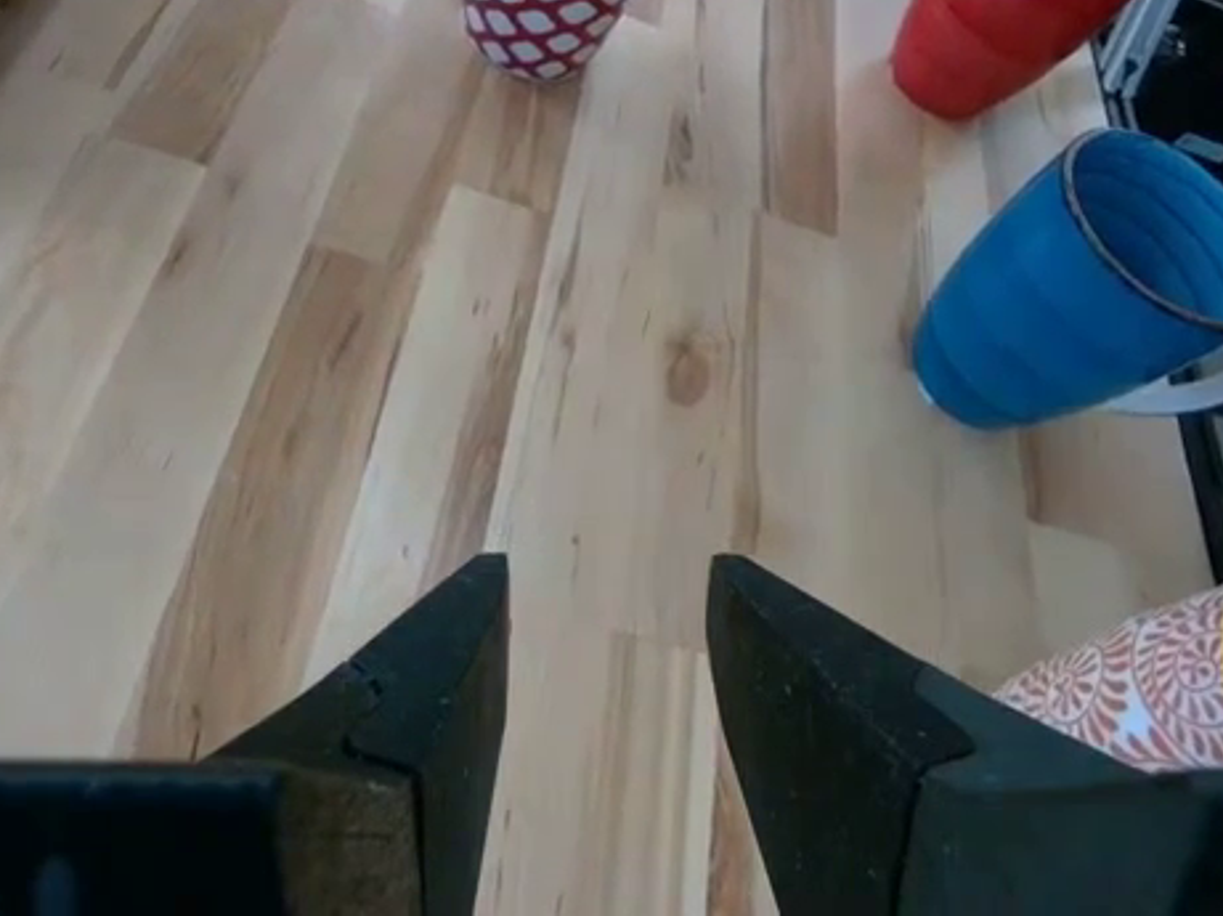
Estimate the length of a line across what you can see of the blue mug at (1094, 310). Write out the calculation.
True size: about 9.8 cm
Edges: (1080, 137), (1102, 405)
Size in pixels = sqrt((1102 - 1080)^2 + (405 - 137)^2) = 269 px
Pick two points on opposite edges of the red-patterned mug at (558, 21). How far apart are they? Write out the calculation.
True size: about 6.6 cm
Edges: (465, 21), (616, 21)
Size in pixels = 616 - 465 = 151 px
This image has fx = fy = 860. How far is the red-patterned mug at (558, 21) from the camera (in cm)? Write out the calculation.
Distance = focal length * true size / size in pixels = 860 * 6.6 / 151 = 37.6 cm
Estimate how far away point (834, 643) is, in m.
0.080
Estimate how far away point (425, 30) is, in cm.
38.6
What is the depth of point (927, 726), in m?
0.065
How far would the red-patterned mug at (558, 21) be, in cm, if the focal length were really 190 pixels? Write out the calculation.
Distance = focal length * true size / size in pixels = 190 * 6.6 / 151 = 8.3 cm
